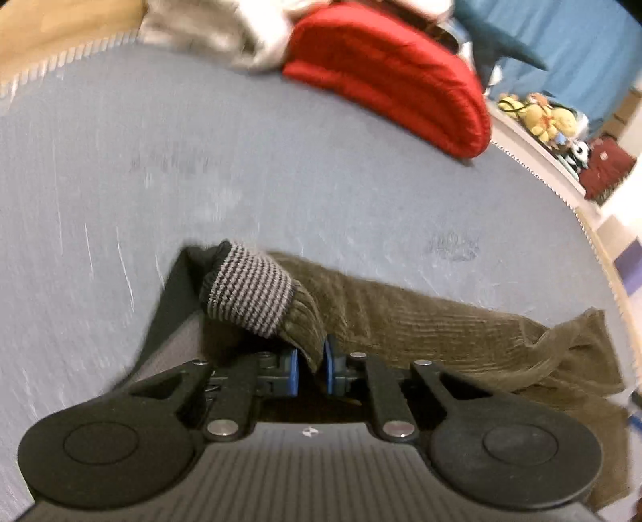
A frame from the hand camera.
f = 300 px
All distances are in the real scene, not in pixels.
Q1. What is the Euclidean distance between the spot at pixel column 486, row 298 and the spot at pixel column 149, row 81?
A1. 80.2 centimeters

Q2. What distance is the spot at pixel column 157, row 328 from the camera at?
A2. 22.4 centimeters

Q3. depth of the spot at pixel column 97, row 91
A3. 43.5 centimeters

Q4. Estimate how far from the lens the spot at pixel column 472, row 386 is.
A4. 7.7 centimeters

Q5. Can you tell me which is farther away, the spot at pixel column 486, row 298 or the spot at pixel column 167, row 402?
A5. The spot at pixel column 486, row 298

